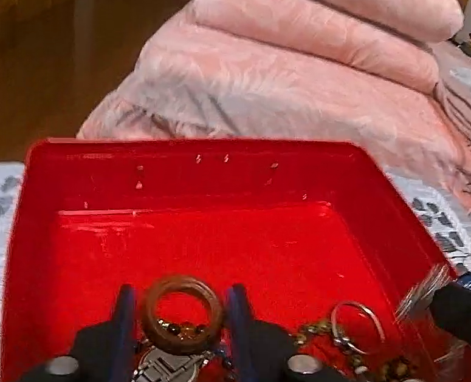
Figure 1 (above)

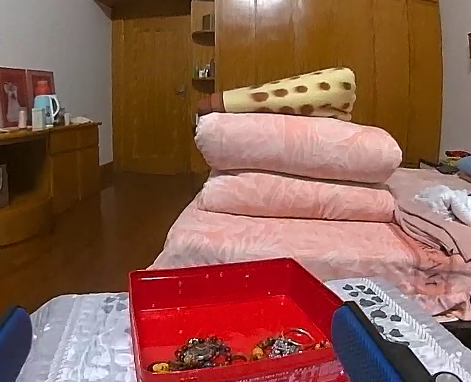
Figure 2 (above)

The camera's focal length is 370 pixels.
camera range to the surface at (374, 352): 8.6 centimeters
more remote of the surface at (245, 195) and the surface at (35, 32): the surface at (35, 32)
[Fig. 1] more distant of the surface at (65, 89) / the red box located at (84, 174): the surface at (65, 89)
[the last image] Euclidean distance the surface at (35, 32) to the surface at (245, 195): 245.3 centimeters
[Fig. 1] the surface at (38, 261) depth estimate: 19.1 centimeters
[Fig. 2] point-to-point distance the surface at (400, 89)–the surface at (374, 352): 371.6 centimeters
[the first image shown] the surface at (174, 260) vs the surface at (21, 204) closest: the surface at (21, 204)
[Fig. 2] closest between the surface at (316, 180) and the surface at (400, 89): the surface at (316, 180)
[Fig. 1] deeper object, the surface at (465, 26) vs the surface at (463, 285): the surface at (465, 26)
